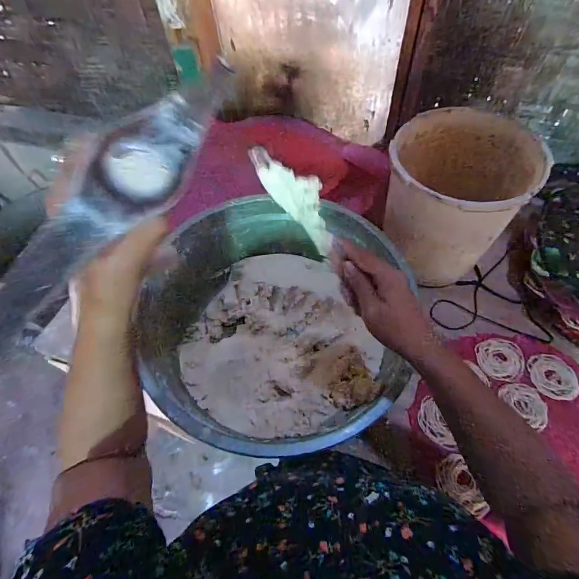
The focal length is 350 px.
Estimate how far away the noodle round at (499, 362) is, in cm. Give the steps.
Opposite edges: (476, 359), (524, 359)
Physical size: about 8.4 cm
Apparent size = 524 - 476 = 48 px
Distance = focal length * physical size / apparent size = 350 * 8.4 / 48 = 61.2 cm
